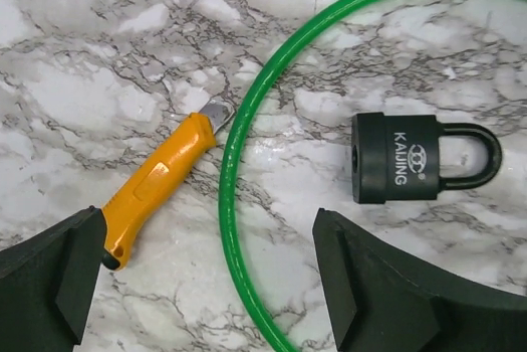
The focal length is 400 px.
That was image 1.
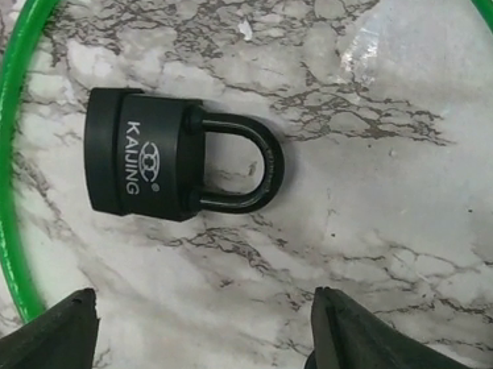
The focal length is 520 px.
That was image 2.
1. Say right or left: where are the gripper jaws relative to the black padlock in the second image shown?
Right.
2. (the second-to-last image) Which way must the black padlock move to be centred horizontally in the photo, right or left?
Left.
